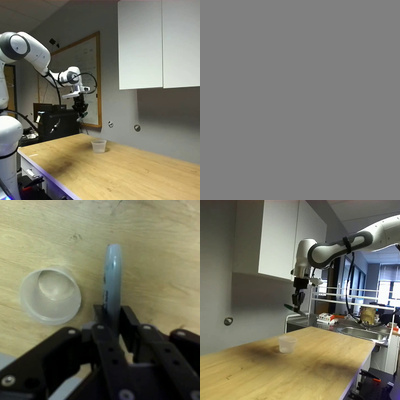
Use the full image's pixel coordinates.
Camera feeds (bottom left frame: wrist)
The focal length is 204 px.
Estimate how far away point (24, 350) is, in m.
0.547
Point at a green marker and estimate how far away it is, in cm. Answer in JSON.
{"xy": [112, 280], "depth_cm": 15.4}
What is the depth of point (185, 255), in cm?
39.8
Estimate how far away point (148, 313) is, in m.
0.460
